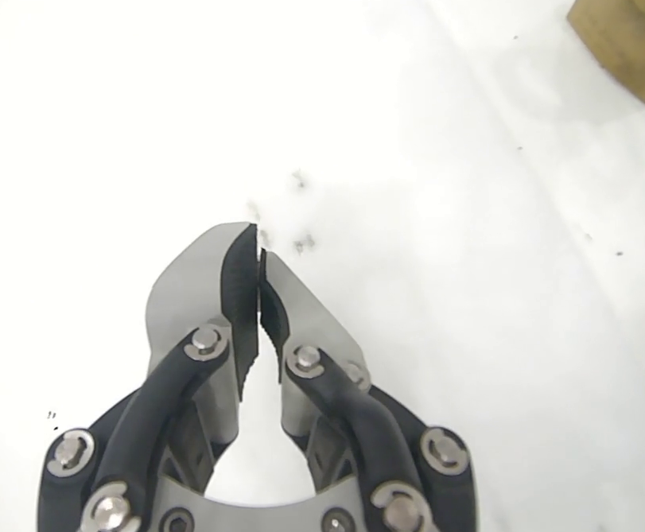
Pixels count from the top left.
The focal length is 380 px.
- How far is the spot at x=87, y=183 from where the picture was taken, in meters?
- I'd say 0.190 m.
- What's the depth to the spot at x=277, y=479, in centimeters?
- 16.2 cm.
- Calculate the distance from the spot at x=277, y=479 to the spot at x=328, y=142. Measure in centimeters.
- About 14.6 cm, straight-line.
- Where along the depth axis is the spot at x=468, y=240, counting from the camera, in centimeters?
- It's roughly 14.9 cm from the lens.
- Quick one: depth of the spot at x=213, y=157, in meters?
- Depth: 0.173 m.
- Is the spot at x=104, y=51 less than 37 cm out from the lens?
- Yes.
